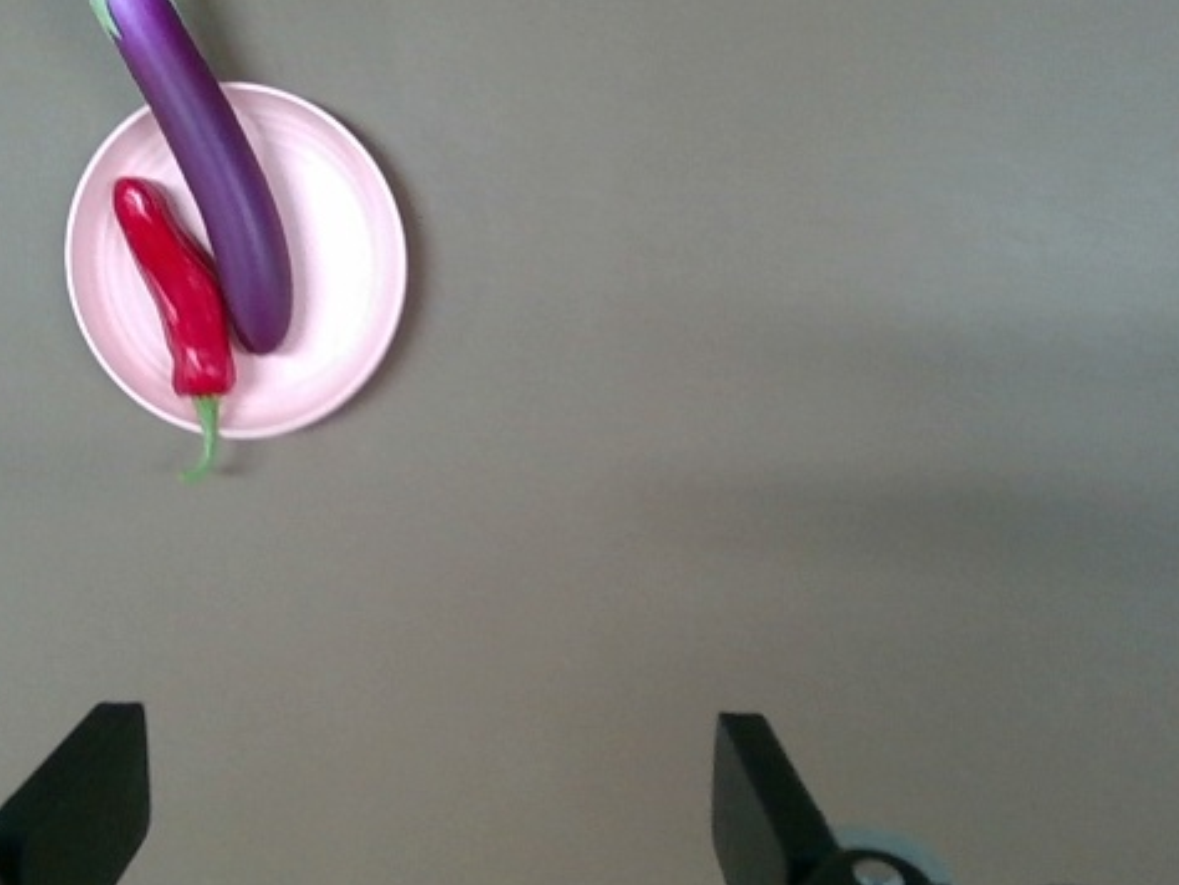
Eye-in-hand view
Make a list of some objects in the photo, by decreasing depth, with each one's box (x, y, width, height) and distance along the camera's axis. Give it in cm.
- pink plate: [65, 82, 340, 356]; 55.1 cm
- red chili pepper: [112, 177, 124, 303]; 53.2 cm

